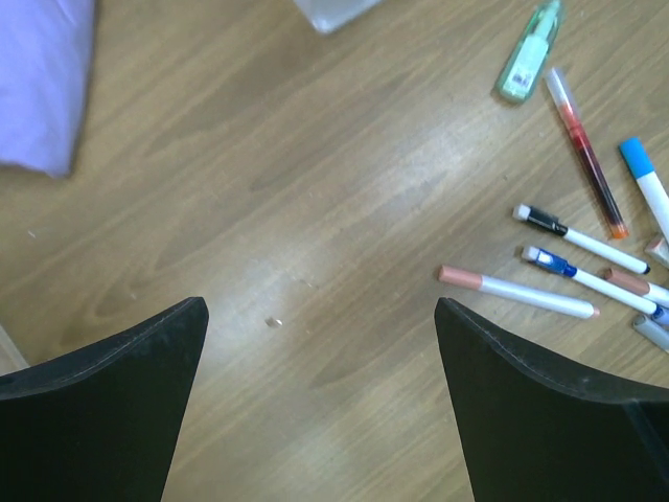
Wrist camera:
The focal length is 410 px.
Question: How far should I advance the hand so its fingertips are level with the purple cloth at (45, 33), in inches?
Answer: 8.9

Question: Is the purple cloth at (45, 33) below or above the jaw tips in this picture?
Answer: above

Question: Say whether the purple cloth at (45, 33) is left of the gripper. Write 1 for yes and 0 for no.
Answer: 1

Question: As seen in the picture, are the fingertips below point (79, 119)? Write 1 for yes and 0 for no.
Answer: 1

